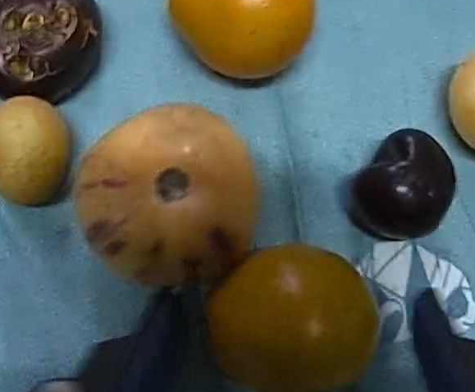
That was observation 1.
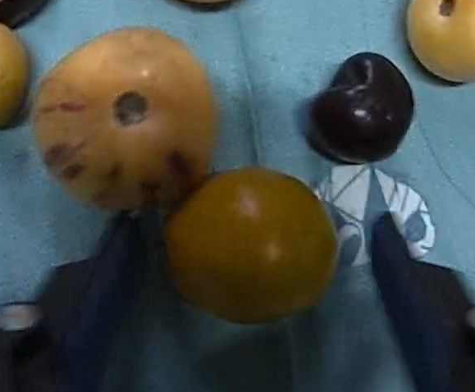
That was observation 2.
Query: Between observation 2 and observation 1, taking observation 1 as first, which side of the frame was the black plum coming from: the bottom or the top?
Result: the bottom
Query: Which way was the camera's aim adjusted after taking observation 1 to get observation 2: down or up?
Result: down
